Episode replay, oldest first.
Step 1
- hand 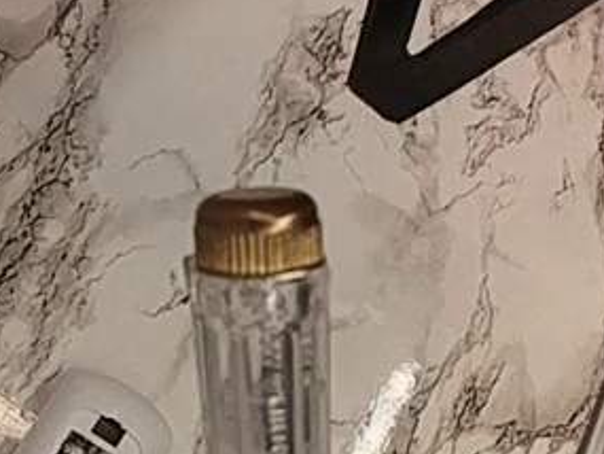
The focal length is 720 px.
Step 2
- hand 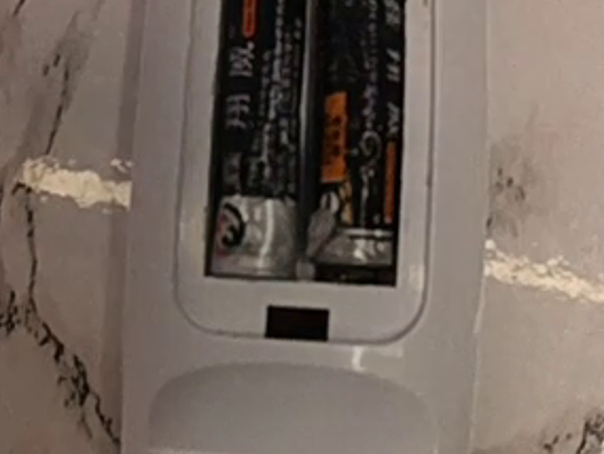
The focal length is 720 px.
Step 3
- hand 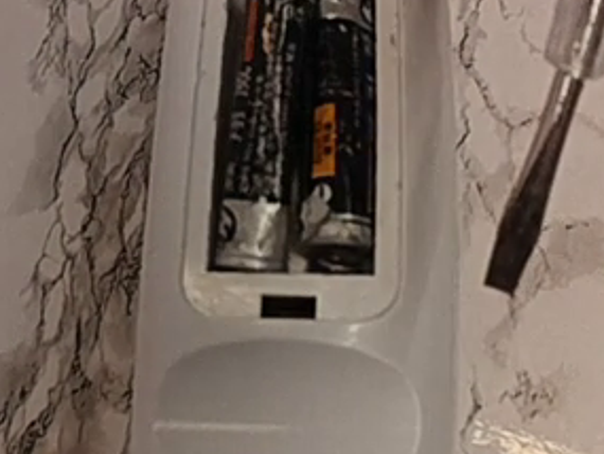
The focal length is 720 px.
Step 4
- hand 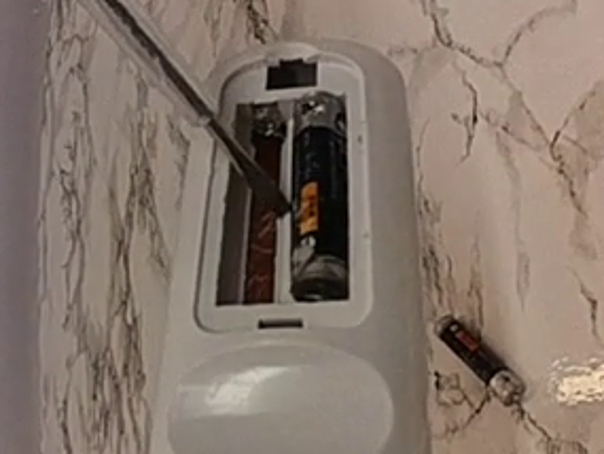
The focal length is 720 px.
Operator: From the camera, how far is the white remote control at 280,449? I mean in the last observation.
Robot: The white remote control at 280,449 has a depth from the camera of 94mm.
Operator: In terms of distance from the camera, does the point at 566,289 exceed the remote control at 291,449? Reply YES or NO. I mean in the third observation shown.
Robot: YES
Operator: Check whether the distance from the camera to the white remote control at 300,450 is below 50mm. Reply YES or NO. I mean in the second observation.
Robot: NO
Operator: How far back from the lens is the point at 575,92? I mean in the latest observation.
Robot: From the lens, the point at 575,92 is about 235mm away.
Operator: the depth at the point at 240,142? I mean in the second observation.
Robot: The photo places the point at 240,142 at a depth of 80mm.
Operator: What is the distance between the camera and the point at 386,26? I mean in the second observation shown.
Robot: The point at 386,26 lies at roughly 81mm from the camera.
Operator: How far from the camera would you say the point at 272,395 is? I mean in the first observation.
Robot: Relative to the camera, the point at 272,395 sits at a depth of 79mm.
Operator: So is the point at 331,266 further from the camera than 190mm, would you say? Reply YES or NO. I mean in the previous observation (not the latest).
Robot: NO
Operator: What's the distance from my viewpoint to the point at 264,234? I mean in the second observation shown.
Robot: From the lens, the point at 264,234 is about 79mm away.
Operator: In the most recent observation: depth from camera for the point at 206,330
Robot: The photo places the point at 206,330 at a depth of 111mm.
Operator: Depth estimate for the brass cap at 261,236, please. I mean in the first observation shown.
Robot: The distance between the lens and the brass cap at 261,236 is 73mm.
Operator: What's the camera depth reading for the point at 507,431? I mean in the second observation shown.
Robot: Judging by eye, the point at 507,431 is 95mm from the camera.
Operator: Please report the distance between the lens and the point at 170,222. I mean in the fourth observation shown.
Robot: The point at 170,222 is at a depth of 453mm.
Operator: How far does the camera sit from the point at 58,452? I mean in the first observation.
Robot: Judging by eye, the point at 58,452 is 218mm from the camera.
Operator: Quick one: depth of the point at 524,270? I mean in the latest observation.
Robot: Relative to the camera, the point at 524,270 sits at a depth of 244mm.
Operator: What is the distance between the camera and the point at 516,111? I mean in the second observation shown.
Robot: The z-distance from the camera to the point at 516,111 is 97mm.
